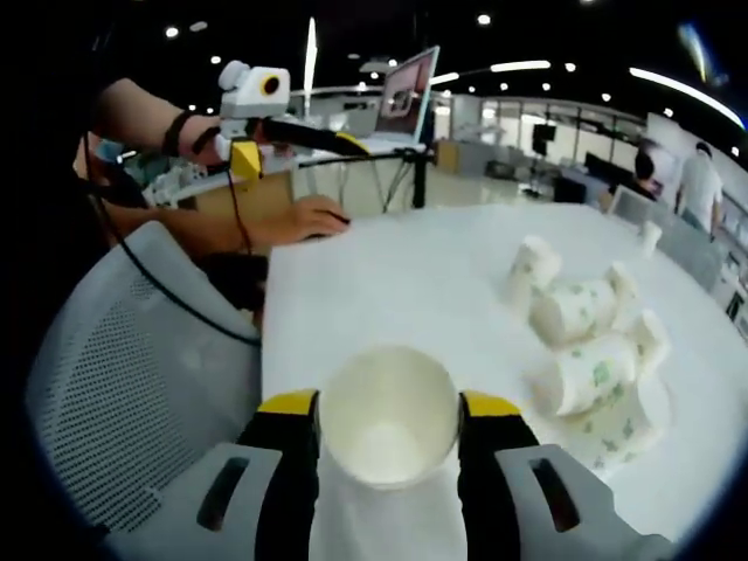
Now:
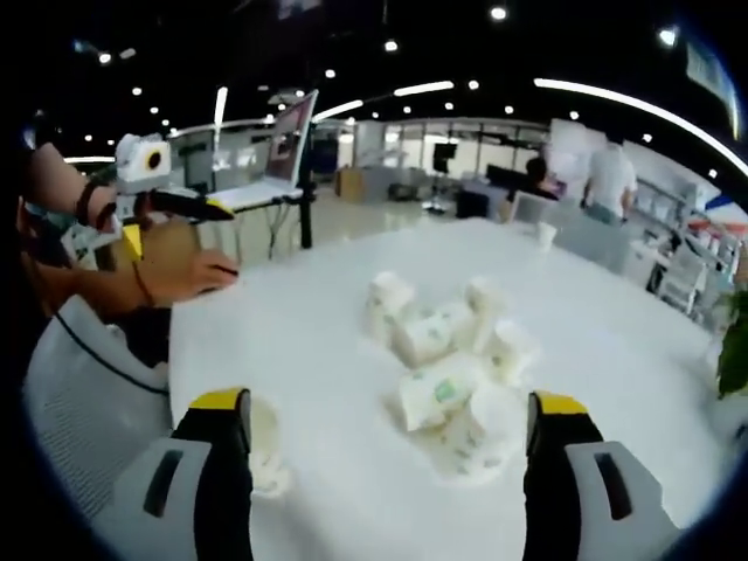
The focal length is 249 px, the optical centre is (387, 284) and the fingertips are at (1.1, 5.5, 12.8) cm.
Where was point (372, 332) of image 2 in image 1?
[512, 301]
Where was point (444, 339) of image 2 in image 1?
[590, 319]
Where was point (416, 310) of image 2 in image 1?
[565, 283]
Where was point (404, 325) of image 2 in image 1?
[555, 298]
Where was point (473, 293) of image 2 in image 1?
[614, 276]
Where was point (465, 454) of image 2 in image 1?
[613, 445]
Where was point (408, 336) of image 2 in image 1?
[559, 309]
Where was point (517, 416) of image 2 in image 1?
[662, 409]
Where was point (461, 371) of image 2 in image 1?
[615, 355]
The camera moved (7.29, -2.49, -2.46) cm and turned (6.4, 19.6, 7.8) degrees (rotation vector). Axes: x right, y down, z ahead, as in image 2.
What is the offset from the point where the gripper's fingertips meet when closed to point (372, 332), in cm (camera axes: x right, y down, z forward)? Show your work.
In image 1: (512, 301)
Lens distortion: too large to triangulate
Depth by eye ≈ 32.4 cm
Right of the camera ≈ -2.0 cm
Down from the camera ≈ 6.4 cm
From the fingertips = (right, down, depth) − fingertips = (-2.0, 6.4, 32.4) − (1.1, 5.5, 12.8) = (-3.1, 0.9, 19.6) cm
Would the fingertips close on that exact spot? no
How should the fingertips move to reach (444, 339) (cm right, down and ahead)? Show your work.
In image 1: (590, 319)
Lens distortion: too large to triangulate
Depth by eye ≈ 27.4 cm
Right of the camera ≈ 6.5 cm
Down from the camera ≈ 6.3 cm
From the fingertips = (right, down, depth) − fingertips = (6.5, 6.3, 27.4) − (1.1, 5.5, 12.8) = (5.4, 0.8, 14.6) cm
Would the fingertips close on that exact spot? no
